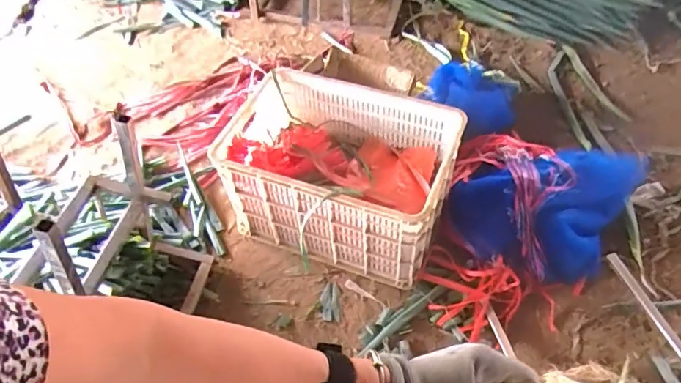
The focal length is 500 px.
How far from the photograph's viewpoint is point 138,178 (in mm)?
1199

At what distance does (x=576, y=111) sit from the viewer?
1.737 metres

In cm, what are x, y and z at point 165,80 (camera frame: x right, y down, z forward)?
(-63.7, -40.2, 187.1)

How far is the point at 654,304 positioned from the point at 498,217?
1.516ft

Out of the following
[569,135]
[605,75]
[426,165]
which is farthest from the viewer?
[605,75]

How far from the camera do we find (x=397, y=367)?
0.390m

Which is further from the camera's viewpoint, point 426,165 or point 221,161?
point 426,165

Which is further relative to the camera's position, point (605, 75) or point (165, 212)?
point (605, 75)

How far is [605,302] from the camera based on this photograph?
4.146 feet

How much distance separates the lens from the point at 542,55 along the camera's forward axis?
74.41 inches

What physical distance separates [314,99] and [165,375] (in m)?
1.163

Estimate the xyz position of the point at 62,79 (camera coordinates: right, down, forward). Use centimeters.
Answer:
(-100.3, -40.1, 186.8)

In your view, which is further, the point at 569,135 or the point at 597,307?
the point at 569,135

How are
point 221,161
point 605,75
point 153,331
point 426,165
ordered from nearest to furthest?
1. point 153,331
2. point 221,161
3. point 426,165
4. point 605,75

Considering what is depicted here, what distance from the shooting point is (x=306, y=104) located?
1.421 m

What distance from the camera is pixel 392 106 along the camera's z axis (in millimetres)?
1288

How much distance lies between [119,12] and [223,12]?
441mm

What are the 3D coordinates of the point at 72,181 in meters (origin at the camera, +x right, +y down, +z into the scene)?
(-0.847, -0.029, 1.610)

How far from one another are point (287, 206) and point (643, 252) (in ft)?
3.259

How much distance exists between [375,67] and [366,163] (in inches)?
15.27

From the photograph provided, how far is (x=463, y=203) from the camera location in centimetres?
135.2

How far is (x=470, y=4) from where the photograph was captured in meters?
2.082

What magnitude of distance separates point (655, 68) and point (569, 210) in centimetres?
97.1
